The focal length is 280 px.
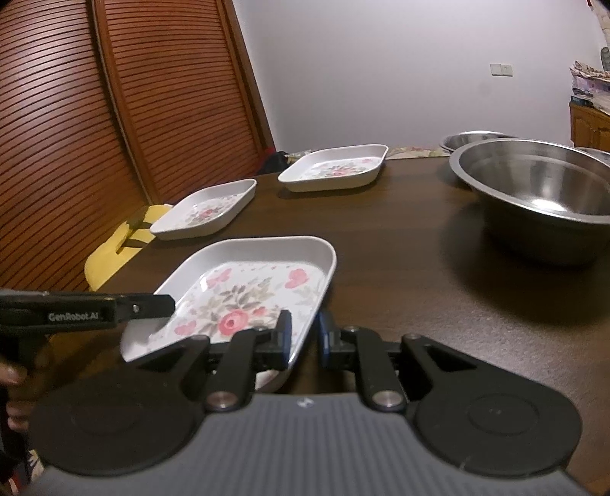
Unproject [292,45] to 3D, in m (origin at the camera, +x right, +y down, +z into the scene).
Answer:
(-0.116, -1.620, 1.810)

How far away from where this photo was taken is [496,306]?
0.455 feet

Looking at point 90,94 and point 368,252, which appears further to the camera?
point 90,94

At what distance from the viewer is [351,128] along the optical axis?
2.065 metres

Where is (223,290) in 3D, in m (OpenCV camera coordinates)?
(-0.060, 0.029, 0.194)

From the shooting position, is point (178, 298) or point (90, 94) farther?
point (90, 94)

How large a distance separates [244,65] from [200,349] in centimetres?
147.6

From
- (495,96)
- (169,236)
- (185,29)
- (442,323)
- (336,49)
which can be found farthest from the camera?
(336,49)

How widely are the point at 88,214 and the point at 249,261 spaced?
2.485ft

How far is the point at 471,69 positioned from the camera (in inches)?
56.21

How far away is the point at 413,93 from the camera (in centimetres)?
172.0

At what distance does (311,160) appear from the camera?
46.4 cm

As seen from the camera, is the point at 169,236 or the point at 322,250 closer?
the point at 322,250

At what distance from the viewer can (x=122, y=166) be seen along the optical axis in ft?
2.457

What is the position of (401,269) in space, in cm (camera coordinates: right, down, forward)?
(6.8, 1.4, 19.4)

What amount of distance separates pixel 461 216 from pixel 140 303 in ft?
0.882

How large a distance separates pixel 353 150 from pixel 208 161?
0.823 meters

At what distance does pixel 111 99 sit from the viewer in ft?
2.147

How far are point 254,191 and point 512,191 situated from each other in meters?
0.331

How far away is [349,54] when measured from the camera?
67.46 inches

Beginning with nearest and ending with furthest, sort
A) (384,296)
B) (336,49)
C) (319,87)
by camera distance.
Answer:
(384,296) → (336,49) → (319,87)

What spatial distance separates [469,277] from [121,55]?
1.091 m

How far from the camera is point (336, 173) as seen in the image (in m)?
0.403
